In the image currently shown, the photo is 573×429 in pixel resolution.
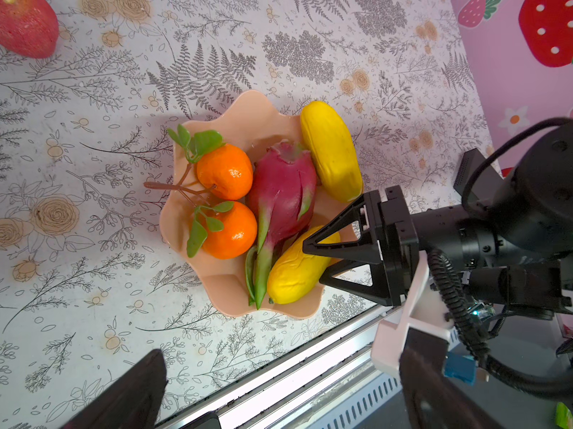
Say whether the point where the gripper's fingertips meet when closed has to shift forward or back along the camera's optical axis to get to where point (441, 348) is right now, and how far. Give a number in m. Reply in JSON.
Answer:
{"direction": "forward", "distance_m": 0.062}

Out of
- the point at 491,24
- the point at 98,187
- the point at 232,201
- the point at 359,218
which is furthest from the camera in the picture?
the point at 491,24

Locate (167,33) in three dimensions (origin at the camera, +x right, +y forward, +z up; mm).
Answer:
(-158, 328, 225)

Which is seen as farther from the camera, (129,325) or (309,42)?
(309,42)

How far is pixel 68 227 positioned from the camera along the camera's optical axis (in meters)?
0.255

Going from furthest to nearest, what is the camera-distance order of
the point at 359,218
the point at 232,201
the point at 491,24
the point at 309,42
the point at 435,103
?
the point at 491,24
the point at 435,103
the point at 309,42
the point at 232,201
the point at 359,218

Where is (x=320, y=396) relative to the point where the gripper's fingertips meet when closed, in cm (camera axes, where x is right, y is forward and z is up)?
(4.8, 23.8, -18.6)

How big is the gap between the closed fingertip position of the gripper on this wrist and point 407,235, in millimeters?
143

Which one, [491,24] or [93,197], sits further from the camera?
[491,24]

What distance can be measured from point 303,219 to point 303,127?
0.340 ft

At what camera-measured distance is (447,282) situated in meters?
0.171

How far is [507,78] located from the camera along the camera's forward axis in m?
0.603

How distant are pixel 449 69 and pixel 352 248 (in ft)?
1.930

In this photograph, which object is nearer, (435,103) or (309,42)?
(309,42)

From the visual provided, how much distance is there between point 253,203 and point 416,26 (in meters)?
0.568

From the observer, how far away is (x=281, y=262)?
0.806 ft

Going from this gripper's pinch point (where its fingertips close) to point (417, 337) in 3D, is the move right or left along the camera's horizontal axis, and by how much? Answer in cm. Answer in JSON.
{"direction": "right", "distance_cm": 9.0}

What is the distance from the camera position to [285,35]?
40.1 centimetres

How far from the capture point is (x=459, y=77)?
22.77 inches

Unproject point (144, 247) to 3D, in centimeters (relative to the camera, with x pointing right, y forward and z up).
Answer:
(-16.5, 27.8, -3.6)

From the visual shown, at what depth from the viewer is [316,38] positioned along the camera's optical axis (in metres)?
0.425

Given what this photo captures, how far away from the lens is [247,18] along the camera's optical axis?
37.9 centimetres

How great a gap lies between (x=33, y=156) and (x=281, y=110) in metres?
0.299

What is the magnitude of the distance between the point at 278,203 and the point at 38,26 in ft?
0.936

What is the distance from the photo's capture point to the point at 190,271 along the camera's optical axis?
29.3 cm

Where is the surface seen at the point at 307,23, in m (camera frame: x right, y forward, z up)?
(0.035, 0.423, 0.306)

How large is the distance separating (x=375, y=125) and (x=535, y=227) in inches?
12.97
